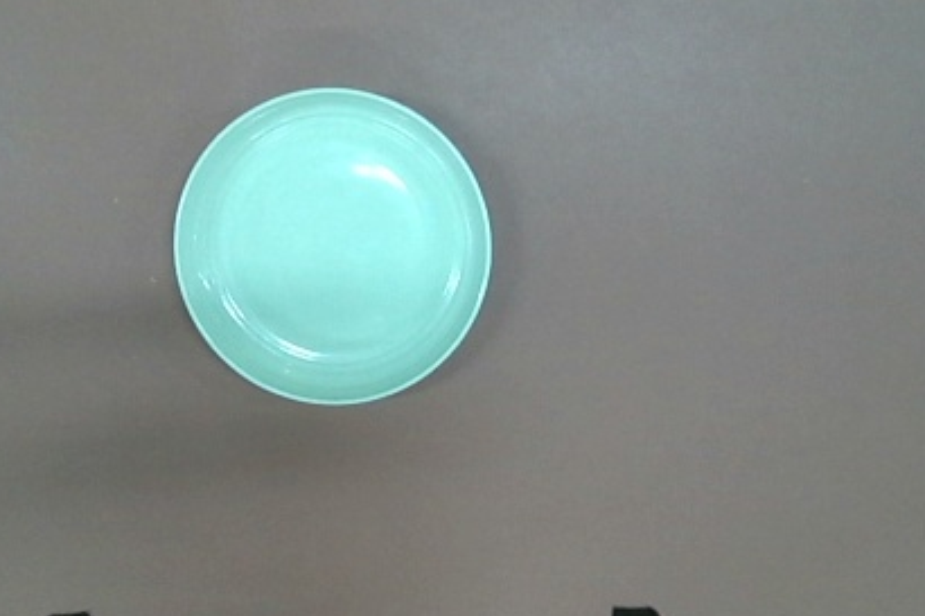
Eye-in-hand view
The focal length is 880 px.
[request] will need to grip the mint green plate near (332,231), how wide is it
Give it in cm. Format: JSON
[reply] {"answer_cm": 19.8}
